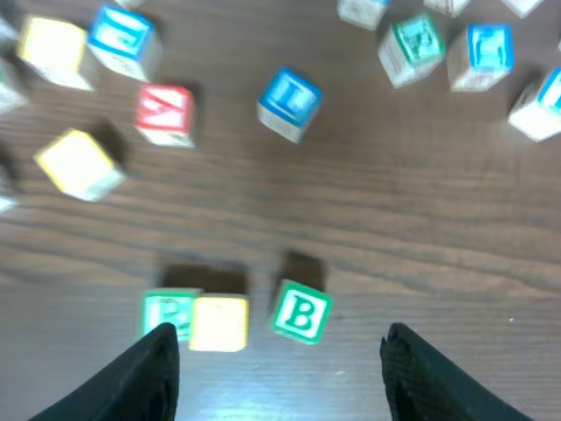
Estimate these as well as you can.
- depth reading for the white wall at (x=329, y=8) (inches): Can't see any white wall.
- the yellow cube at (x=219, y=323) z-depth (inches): 8.8
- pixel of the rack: Rack not visible.
